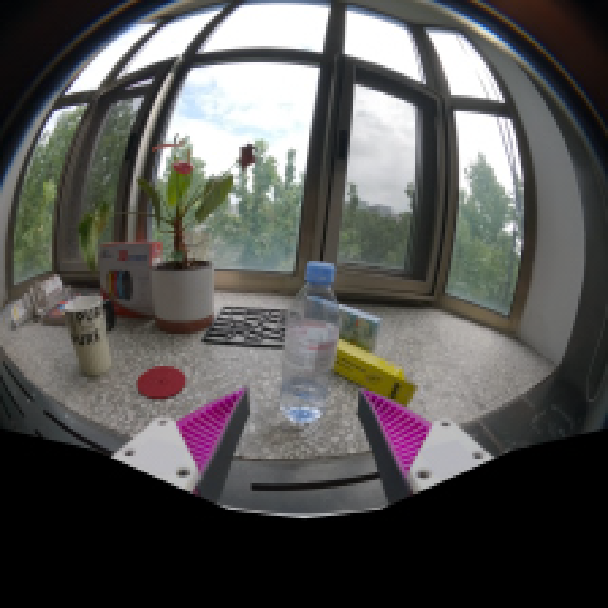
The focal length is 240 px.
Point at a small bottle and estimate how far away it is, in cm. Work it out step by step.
Position in the image: (313, 318)
Edge pixels: (287, 341), (336, 345)
Apparent size = √((336 - 287)² + (345 - 341)²) = 49 px
Physical size ≈ 5.6 cm
Distance from the camera = focal length × physical size / apparent size = 240 × 5.6 / 49 = 27.4 cm
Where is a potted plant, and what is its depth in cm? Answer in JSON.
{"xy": [183, 286], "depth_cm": 47.5}
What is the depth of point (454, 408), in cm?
33.3
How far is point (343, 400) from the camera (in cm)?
36.1
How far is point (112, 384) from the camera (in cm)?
28.2
